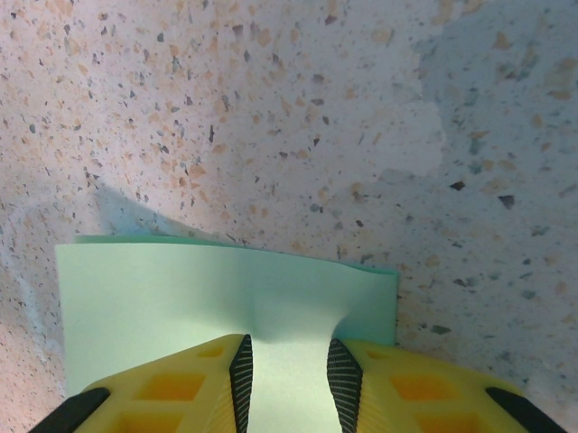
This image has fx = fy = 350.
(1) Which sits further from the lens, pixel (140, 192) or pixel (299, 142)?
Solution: pixel (140, 192)
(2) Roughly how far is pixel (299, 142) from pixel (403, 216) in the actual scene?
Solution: 0.027 m
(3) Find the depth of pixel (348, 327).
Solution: 0.086 m
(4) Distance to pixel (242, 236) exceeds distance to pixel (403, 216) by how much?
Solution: 0.021 m
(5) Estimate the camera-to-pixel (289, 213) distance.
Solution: 0.084 m
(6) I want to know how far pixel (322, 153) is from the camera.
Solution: 0.075 m
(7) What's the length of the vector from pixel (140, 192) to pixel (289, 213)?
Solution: 0.049 m
